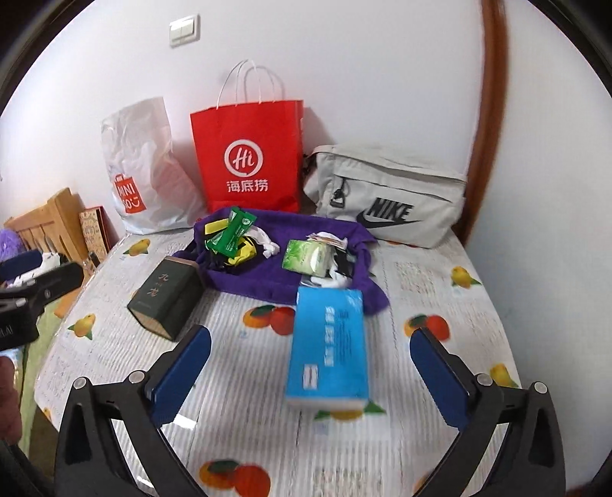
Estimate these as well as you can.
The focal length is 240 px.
(1) What's the camera depth reading for pixel (373, 391)? Measure in inches.
Solution: 10.3
(2) How much distance separates the camera from pixel (440, 369)? Measure in inches.
Solution: 3.0
(3) Compared with pixel (280, 272), is pixel (324, 377) closer to the camera? (Y/N)
Solution: Y
